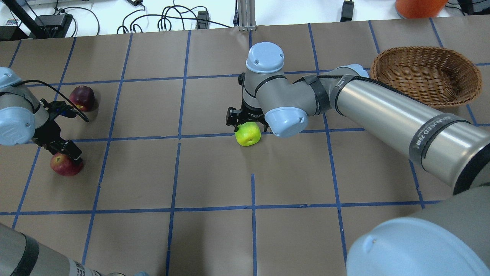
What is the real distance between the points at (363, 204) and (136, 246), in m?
0.66
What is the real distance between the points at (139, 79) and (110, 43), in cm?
24.6
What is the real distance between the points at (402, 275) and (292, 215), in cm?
60.2
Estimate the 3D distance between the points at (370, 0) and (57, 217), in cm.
148.2
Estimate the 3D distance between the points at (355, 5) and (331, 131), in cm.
68.6
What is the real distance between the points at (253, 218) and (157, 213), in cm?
28.7
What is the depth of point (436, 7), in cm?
105.7
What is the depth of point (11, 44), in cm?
111.7
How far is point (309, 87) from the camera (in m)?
0.53
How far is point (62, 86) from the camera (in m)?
1.01
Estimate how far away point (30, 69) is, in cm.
105.2
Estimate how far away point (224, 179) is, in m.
0.83
